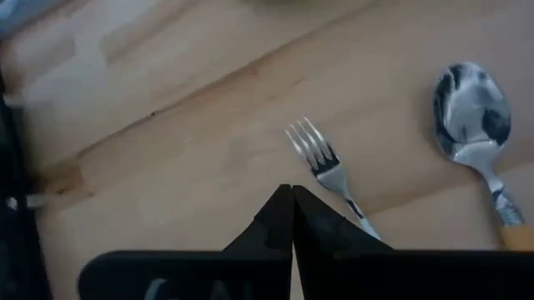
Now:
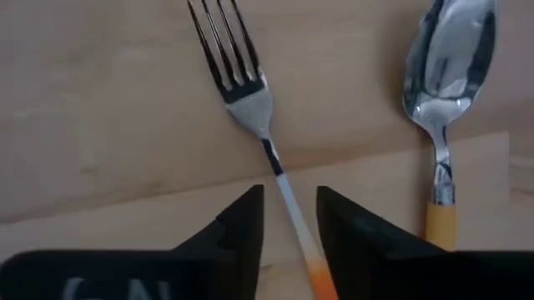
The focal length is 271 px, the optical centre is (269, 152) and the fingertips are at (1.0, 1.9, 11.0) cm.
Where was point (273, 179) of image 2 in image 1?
[358, 222]
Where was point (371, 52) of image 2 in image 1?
[407, 120]
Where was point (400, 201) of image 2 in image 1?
[476, 227]
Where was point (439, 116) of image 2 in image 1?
[482, 154]
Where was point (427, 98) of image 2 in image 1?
[459, 145]
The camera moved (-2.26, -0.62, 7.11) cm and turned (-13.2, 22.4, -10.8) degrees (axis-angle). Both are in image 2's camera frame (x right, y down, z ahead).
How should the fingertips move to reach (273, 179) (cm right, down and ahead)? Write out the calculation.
In image 1: (358, 222)
Lens distortion: small
Without the rotation = (358, 222) rotated by (13.2, -22.4, 10.8) degrees = (240, 161)
Parallax in x = 240 − 273 = -33 px
Pixels from centre = 240 − 269 = -29 px
Depth = (focal length × move right − pixels from centre × move ahead) / parallax = (271 × (-2.26) − (-29) × 7.11) / (-33) = (-612.46 − (-206.19)) / (-33) = -406.27 / (-33) = 12.3 cm
Right of the camera = (x − centre x) × depth / focal length = (273 − 269) × 12.3 / 271 = 0.2 cm
Down from the camera = (y − centre y) × depth / focal length = (179 − 152) × 12.3 / 271 = 1.2 cm
Offset = (right, down, depth) − fingertips = (0.2, 1.2, 12.3) − (1.0, 1.9, 11.0) = (-0.8, -0.7, 1.3) cm
If I closed now, would that point be between the fingertips? maybe
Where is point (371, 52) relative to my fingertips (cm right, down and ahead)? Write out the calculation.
In image 1: (407, 120)
Lens distortion: small
Without the rotation = (407, 120) rotated by (13.2, -22.4, 10.8) degrees = (303, 77)
Parallax in x = 303 − 371 = -68 px
Pixels from centre = 303 − 269 = 34 px
Depth = (focal length × move right − pixels from centre × move ahead) / parallax = (271 × (-2.26) − 34 × 7.11) / (-68) = (-612.46 − 241.74) / (-68) = -854.2 / (-68) = 12.6 cm
Right of the camera = (x − centre x) × depth / focal length = (371 − 269) × 12.6 / 271 = 4.7 cm
Down from the camera = (y − centre y) × depth / focal length = (52 − 152) × 12.6 / 271 = -4.6 cm
Offset = (right, down, depth) − fingertips = (4.7, -4.6, 12.6) − (1.0, 1.9, 11.0) = (3.7, -6.5, 1.6) cm
If I closed now, would that point be between the fingertips? no
